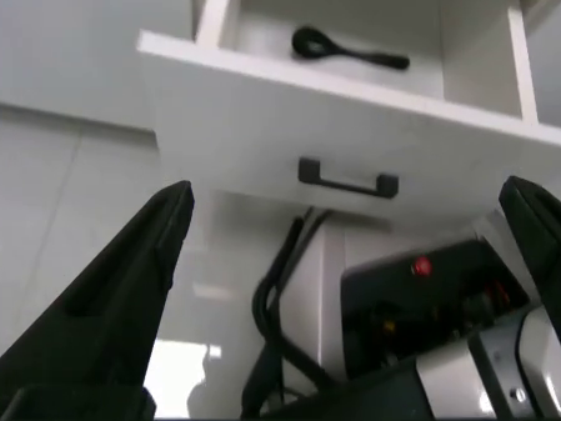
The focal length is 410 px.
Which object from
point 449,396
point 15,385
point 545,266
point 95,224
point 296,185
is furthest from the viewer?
point 95,224

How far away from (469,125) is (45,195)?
70.4cm

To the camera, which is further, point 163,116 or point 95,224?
point 95,224

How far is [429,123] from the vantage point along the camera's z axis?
300mm

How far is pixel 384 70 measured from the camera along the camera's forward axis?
50.5 centimetres

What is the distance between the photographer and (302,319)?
1.871 ft

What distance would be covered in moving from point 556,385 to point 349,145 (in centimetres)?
26.0

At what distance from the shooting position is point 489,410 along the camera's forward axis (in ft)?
0.98

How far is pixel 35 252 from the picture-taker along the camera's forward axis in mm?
721

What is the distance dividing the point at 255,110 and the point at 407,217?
0.25 metres

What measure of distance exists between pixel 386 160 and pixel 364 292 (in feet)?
0.86

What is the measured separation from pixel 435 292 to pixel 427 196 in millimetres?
220

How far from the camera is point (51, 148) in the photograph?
2.504 ft

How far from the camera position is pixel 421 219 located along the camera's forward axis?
1.554 ft

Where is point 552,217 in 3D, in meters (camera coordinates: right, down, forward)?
(0.072, 0.002, 0.101)

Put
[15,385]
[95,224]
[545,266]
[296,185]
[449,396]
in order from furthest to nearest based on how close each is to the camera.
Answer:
[95,224], [296,185], [449,396], [545,266], [15,385]

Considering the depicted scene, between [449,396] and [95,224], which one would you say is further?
[95,224]

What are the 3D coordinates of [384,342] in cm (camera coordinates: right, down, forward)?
(14.5, 18.5, 55.8)

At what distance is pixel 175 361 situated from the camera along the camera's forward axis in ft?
2.25

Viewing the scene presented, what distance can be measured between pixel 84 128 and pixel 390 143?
0.64 meters

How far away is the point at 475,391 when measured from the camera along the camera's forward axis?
11.92 inches

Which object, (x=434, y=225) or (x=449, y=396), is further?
(x=434, y=225)

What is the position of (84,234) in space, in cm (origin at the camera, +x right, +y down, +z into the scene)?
(-33.5, 4.2, 74.1)
